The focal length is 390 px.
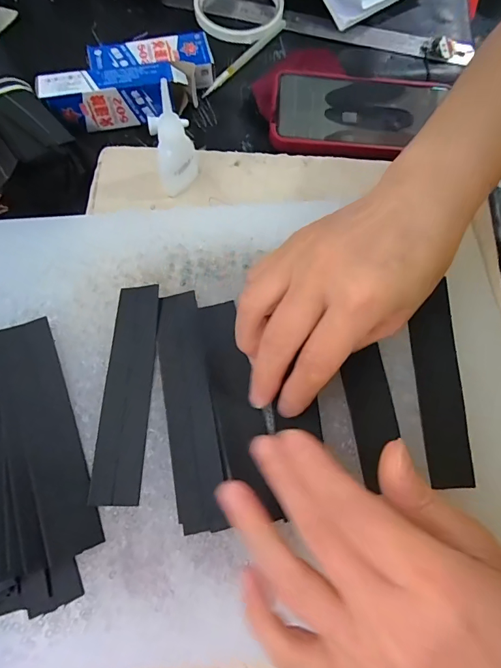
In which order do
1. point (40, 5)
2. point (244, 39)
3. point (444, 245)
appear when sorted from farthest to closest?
point (40, 5), point (244, 39), point (444, 245)

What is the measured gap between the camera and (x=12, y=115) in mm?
291

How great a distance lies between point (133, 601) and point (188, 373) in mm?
116

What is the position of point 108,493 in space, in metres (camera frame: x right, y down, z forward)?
(-0.075, 0.084, 0.207)

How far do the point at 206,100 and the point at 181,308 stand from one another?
0.226 meters

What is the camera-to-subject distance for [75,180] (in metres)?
0.307

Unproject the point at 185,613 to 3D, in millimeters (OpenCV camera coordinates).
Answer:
(-31, 136, 190)

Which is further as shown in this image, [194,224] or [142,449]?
[194,224]

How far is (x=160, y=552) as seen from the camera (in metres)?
0.199

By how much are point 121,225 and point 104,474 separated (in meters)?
0.156

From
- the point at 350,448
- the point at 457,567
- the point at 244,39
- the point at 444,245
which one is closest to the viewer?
the point at 457,567

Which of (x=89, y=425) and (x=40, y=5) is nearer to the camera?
(x=89, y=425)

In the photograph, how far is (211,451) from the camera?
21.4 centimetres

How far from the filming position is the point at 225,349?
0.759 feet

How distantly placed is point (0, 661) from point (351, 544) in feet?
0.576

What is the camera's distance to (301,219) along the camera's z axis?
0.267m

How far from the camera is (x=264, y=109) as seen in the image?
34.8 cm

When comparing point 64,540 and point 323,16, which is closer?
point 64,540

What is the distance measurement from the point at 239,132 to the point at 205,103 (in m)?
0.043

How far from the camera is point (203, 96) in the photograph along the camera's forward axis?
35.5cm

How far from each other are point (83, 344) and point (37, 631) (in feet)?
0.474

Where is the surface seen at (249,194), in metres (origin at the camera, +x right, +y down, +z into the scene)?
(-0.001, -0.104, 0.293)

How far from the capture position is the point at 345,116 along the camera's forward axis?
336 mm
